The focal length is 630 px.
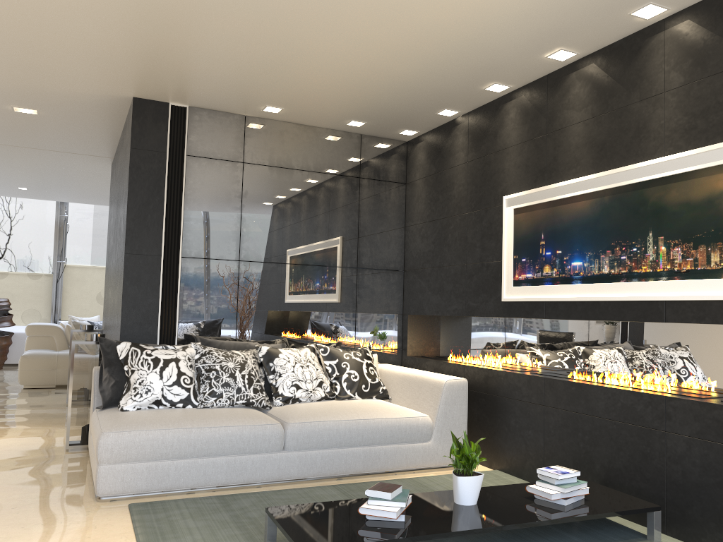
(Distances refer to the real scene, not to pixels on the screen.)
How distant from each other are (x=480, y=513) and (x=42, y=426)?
460 centimetres

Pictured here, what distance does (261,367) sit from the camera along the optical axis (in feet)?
16.1

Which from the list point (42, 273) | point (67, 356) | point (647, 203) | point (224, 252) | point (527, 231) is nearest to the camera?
point (647, 203)

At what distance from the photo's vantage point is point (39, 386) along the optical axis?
8.56 metres

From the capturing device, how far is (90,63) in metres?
4.50

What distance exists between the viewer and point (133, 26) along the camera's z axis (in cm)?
389

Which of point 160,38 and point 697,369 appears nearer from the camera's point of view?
point 697,369

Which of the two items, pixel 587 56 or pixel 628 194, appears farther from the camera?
pixel 587 56

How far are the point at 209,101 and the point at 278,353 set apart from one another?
86.6 inches

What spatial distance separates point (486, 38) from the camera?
392cm

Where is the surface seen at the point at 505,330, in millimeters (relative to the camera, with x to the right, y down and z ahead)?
(1225, 506, 5310)

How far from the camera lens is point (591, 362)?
4243 millimetres

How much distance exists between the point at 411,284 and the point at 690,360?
9.14 feet

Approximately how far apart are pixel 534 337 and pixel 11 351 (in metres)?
10.1

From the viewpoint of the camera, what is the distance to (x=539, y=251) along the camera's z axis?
14.5ft

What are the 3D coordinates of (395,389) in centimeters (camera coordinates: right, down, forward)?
(29, 101, 534)

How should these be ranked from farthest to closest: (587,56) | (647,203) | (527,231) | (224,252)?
(224,252)
(527,231)
(587,56)
(647,203)

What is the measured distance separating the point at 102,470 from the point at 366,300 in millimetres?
2948

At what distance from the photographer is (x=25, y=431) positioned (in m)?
5.68

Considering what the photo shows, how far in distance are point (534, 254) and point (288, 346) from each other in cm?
238

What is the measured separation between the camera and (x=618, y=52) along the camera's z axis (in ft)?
12.7

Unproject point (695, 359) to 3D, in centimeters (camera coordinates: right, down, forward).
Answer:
(197, 52, 370)

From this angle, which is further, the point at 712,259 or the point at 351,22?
the point at 351,22
